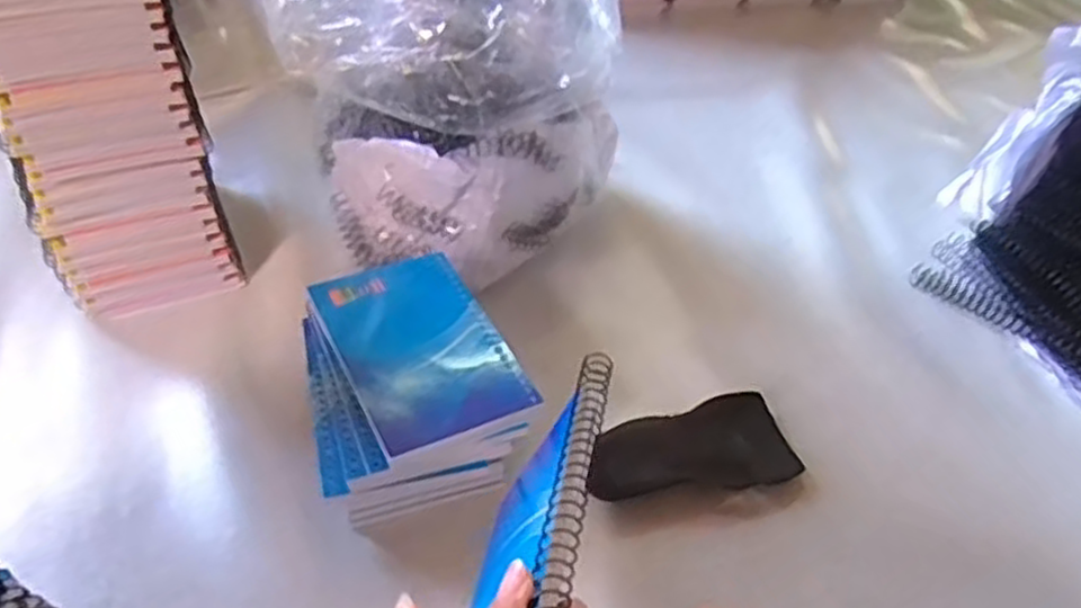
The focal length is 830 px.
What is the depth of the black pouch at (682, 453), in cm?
46.6
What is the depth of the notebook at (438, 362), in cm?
44.0
